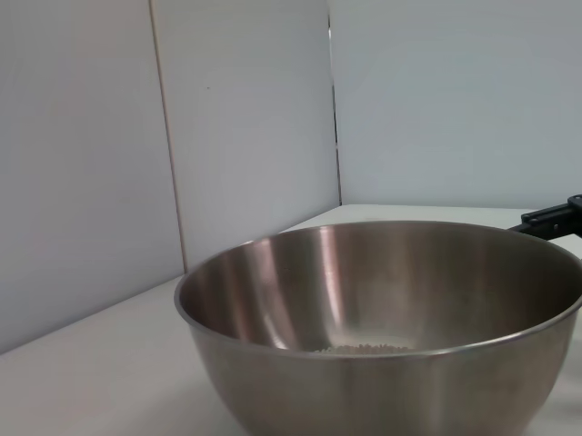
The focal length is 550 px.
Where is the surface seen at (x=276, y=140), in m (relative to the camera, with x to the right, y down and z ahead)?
(-0.011, -0.113, 0.780)

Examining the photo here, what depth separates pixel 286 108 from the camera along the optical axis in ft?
2.61

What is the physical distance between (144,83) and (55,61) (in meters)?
0.10

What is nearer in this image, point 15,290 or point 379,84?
point 15,290

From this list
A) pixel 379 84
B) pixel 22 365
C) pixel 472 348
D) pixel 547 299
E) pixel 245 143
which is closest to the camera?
pixel 472 348

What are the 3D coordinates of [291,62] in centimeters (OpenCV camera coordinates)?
(0.9, -22.9, 80.2)

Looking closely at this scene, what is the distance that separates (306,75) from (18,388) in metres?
0.60

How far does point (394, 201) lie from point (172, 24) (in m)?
0.45

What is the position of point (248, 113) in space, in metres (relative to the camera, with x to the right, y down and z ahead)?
(-0.047, -0.140, 0.723)

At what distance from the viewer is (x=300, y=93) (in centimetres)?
82.4

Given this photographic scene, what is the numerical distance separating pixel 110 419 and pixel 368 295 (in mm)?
189

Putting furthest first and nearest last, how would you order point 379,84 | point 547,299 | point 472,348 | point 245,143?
point 379,84 > point 245,143 > point 547,299 > point 472,348

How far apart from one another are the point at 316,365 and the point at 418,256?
190 millimetres

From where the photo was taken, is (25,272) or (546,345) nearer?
(546,345)

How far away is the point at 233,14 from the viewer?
27.18 inches

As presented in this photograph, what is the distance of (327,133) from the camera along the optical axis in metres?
0.90

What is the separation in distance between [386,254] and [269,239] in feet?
0.28

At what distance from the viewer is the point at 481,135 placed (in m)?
0.79

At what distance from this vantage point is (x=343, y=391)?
21.8 cm

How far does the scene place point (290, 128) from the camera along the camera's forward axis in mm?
808

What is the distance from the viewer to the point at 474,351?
0.21 meters

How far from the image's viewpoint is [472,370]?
8.44 inches

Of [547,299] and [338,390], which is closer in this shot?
[338,390]
